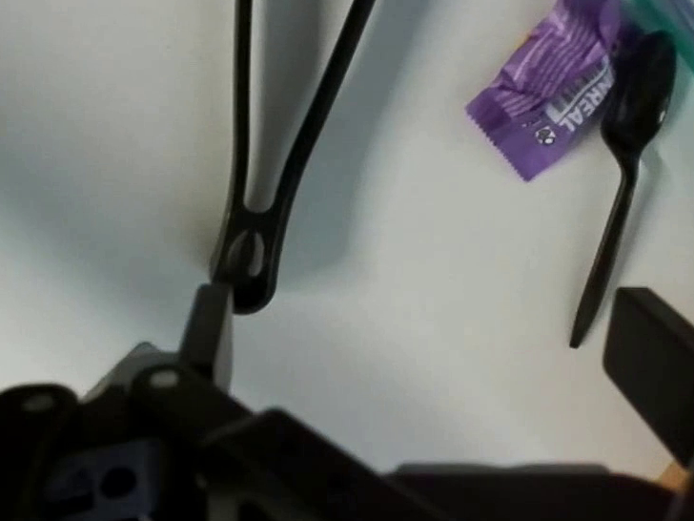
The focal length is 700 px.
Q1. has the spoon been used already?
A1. I can't tell from the photo whether it has been used before.

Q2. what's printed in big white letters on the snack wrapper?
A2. The visible white lettering reads "UNREAL", though the start is creased.

Q3. Estimate how far the small black spoon near (635, 98) lies from the purple wrapper near (553, 83) in the physical scene. A rough figure will do.
A3. 4cm

Q4. Say the depth of the purple wrapper near (553, 83). A rough figure will do.
A4. 27cm

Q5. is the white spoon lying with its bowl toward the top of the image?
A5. The bowl is toward the top, but the spoon is black, not white.

Q6. What depth would a depth sensor at the camera report for the point at (72, 491)? A rough figure will do.
A6. 11cm

